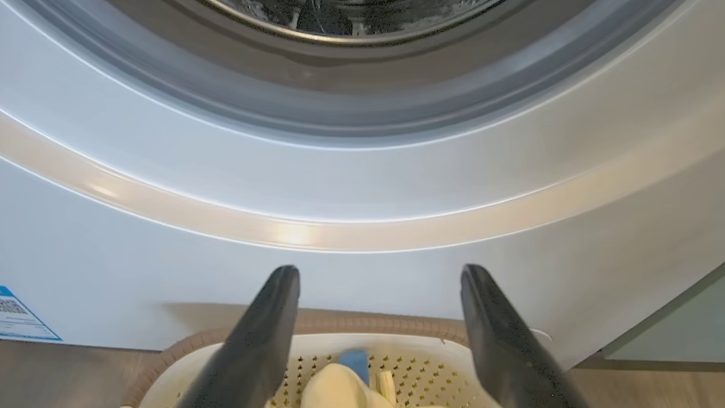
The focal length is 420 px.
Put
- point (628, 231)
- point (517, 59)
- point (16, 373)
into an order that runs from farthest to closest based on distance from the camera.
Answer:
1. point (16, 373)
2. point (628, 231)
3. point (517, 59)

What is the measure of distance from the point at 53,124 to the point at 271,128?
0.372 ft

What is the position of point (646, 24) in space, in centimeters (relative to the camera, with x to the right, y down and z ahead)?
(12.1, -7.6, 17.2)

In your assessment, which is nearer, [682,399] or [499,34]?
[499,34]

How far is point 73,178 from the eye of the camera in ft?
0.79

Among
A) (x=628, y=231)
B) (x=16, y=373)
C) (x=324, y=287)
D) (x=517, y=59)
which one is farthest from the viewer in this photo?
(x=16, y=373)

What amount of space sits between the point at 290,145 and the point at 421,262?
0.393 ft

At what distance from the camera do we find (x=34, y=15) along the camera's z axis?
0.18 meters

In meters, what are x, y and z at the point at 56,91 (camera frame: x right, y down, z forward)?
(-0.149, -0.055, 0.209)

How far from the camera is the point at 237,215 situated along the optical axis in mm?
271

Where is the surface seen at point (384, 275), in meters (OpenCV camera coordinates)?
(0.016, 0.051, 0.300)

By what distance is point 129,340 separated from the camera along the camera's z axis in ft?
1.35

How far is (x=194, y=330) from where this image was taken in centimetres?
38.4

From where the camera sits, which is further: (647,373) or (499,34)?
(647,373)

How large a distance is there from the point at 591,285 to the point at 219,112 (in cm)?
27.7

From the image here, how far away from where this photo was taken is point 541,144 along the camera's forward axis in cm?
22.4

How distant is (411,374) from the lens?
0.36 m

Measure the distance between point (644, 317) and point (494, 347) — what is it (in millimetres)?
350

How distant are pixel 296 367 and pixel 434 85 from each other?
0.863 feet

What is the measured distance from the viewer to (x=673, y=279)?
0.29 m

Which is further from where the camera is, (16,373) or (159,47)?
(16,373)

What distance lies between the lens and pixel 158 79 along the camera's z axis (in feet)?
0.67

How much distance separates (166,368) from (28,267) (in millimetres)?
126
